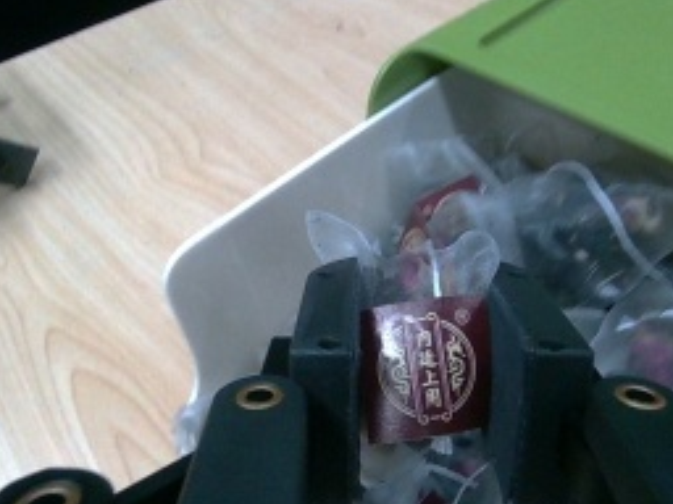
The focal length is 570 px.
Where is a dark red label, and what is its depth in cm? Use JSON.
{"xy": [427, 345], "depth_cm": 9.0}
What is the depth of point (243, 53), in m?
0.40
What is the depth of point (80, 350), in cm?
25.1
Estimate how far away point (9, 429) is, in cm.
22.8
